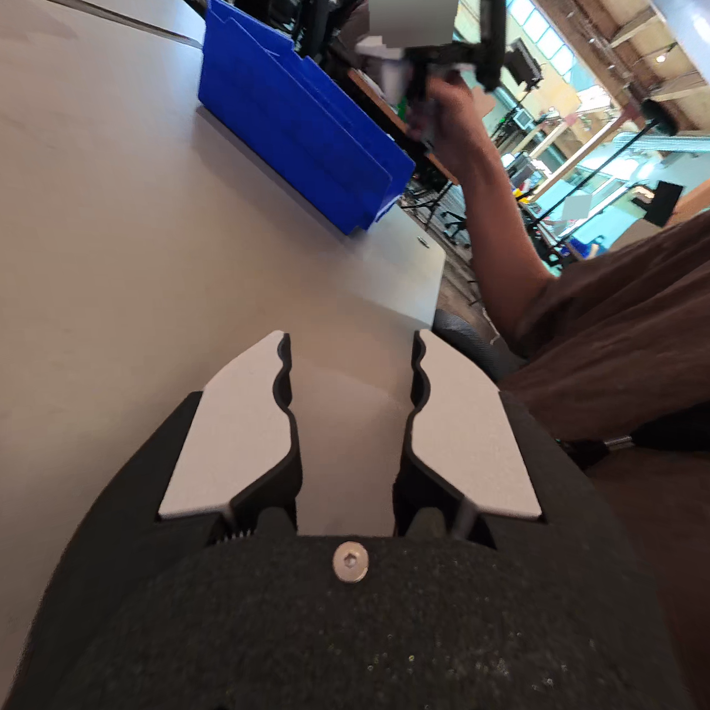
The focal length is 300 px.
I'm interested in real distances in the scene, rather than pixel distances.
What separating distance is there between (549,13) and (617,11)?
869 mm

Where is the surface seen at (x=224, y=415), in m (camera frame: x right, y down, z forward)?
(-0.036, 0.017, 0.082)

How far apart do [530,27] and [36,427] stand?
7.578m

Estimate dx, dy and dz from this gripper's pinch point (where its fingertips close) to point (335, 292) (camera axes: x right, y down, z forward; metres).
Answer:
(-0.022, -0.063, 0.201)

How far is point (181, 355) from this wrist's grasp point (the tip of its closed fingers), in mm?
125

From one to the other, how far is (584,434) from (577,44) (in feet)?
23.158

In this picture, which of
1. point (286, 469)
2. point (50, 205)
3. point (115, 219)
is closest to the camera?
point (286, 469)

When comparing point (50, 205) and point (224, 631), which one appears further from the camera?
point (50, 205)

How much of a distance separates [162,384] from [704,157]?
256.08 inches

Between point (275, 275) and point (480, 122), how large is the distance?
330 mm

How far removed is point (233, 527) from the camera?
63 millimetres

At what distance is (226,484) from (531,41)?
757.0 centimetres

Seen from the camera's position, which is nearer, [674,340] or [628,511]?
[628,511]

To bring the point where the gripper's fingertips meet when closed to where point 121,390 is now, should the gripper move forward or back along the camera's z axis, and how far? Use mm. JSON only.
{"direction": "forward", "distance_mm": 21}

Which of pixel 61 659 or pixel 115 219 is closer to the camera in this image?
pixel 61 659

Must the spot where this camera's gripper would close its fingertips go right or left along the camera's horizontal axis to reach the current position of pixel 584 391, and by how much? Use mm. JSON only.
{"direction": "right", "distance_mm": 214}

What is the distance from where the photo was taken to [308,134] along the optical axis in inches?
14.79

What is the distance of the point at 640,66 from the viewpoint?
435.2cm

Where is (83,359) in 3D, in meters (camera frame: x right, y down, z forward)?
(-0.148, 0.003, 0.162)

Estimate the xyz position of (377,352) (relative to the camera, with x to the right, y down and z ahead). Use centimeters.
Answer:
(2.4, -0.2, 32.6)

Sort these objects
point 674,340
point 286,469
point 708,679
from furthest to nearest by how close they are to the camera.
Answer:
point 674,340 → point 708,679 → point 286,469

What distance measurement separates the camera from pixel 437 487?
0.217ft

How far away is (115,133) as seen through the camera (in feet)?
0.898

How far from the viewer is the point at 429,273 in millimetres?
575

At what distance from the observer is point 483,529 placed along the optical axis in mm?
60

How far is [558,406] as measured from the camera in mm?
286

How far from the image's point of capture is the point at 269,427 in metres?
0.078
